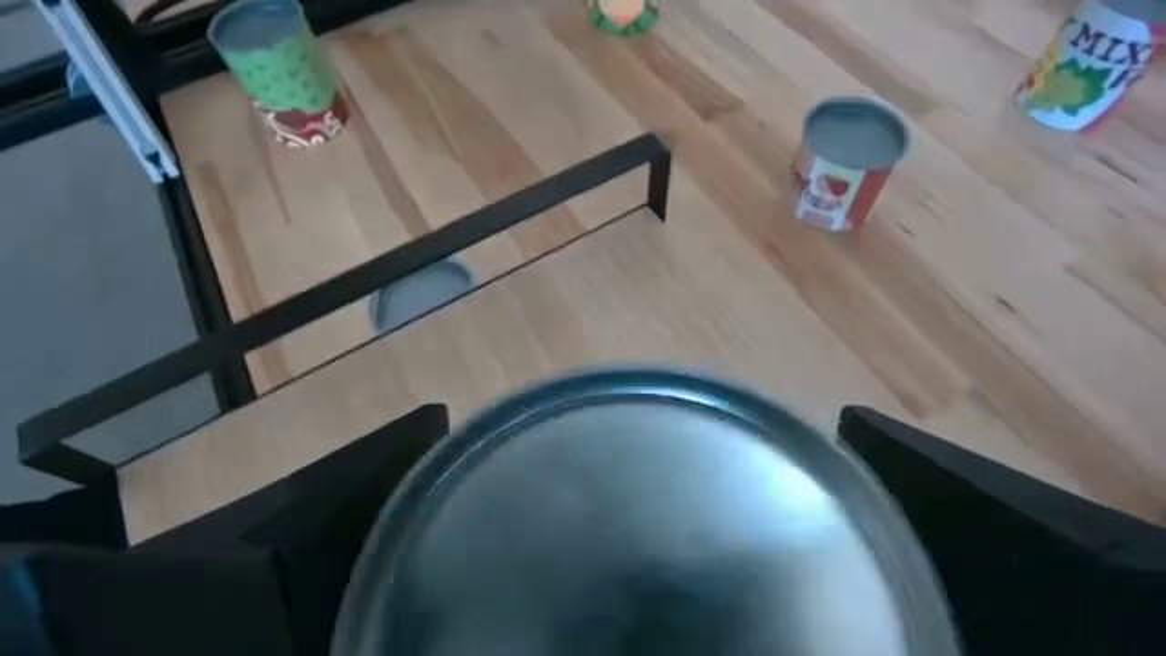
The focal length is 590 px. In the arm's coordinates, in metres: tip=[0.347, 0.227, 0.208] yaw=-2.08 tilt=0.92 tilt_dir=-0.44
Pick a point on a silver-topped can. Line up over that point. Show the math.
Silver-topped can: pixel (627, 520)
Where the gripper would land: (652, 597)
Offset right in the picture ≈ -0.003 m
Offset up in the picture ≈ -0.023 m (measured parallel to the ground, though from here the point appears above the landing spot)
Picture right, in the arm's axes = (cos(yaw), sin(yaw)) = (cos(-2.08), sin(-2.08)) = (-0.487, -0.873)
Picture up, in the arm's axes = (-sin(yaw), cos(yaw)) = (0.873, -0.487)
Move = offset right × picture right + offset up × picture up = -0.003 × (-0.487, -0.873) + (-0.023) × (0.873, -0.487) = (-0.019, 0.014) m
New position = tip + move = (0.347, 0.227) + (-0.019, 0.014) = (0.328, 0.241) m
Length of the move = √((-0.019)² + 0.014²) = 0.024 m
Lined up to begin with (within 0.02 m)? 0.024 ≥ 0.02, so no
